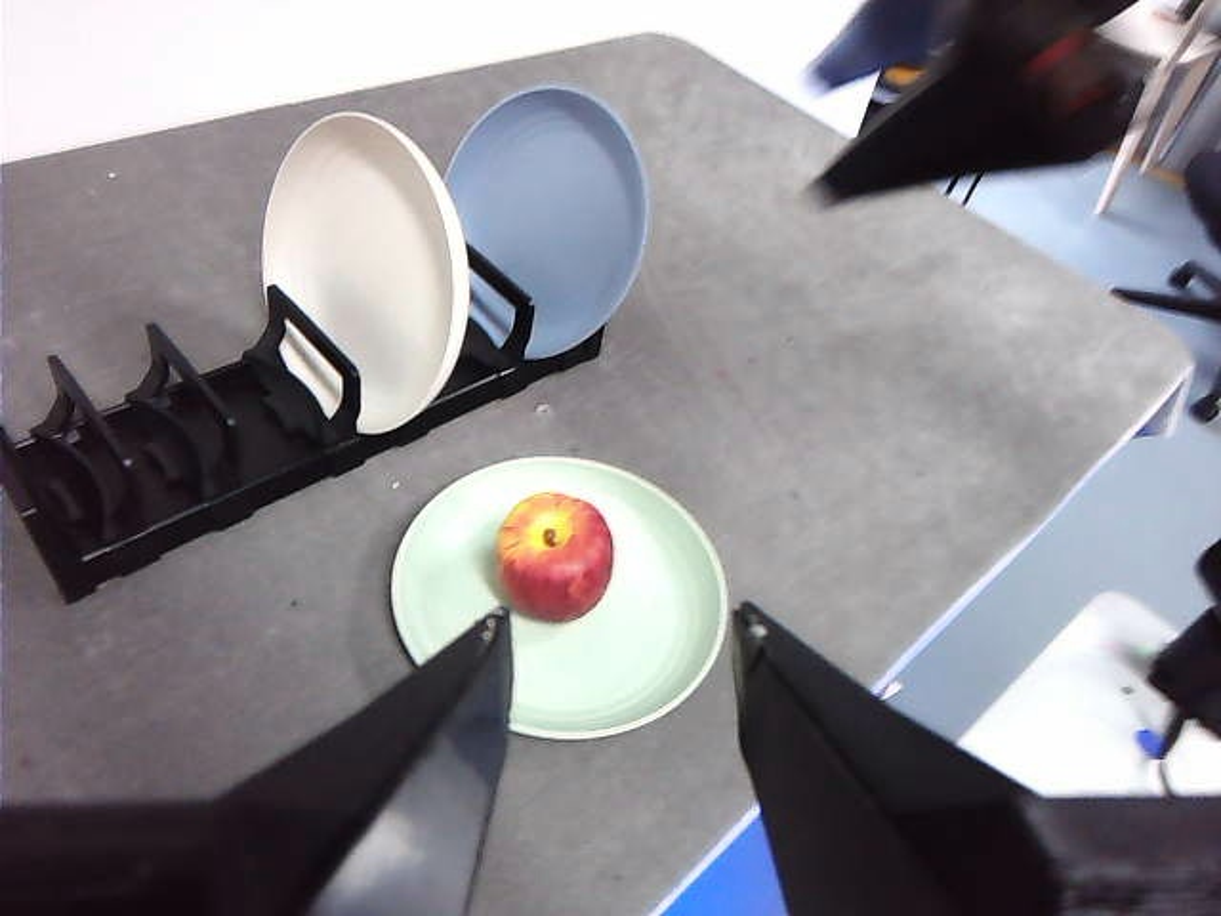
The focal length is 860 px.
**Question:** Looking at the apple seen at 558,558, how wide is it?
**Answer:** About 0.068 m.

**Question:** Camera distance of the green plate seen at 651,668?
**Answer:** About 0.513 m.

